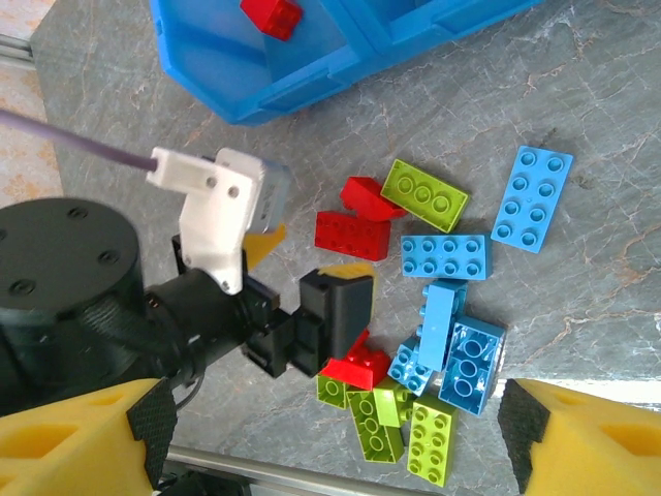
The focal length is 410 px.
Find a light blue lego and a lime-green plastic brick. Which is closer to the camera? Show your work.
Light blue lego: pixel (540, 171), depth ~ 25.1 cm
Lime-green plastic brick: pixel (430, 198), depth ~ 30.4 cm
Comparison: 25.1 < 30.4
Closer: light blue lego
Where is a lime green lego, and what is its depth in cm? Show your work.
Location: (435, 417)
Opposite edges: (410, 438), (453, 443)
Apparent size = sqrt((453 - 410)**2 + (443 - 438)**2) = 43 px
Actual size ~ 3.4 cm
Depth = focal length * actual size / apparent size = 410 * 3.4 / 43 = 32.4 cm
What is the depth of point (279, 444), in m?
0.451
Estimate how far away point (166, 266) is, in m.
0.535
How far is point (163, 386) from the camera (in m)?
0.089
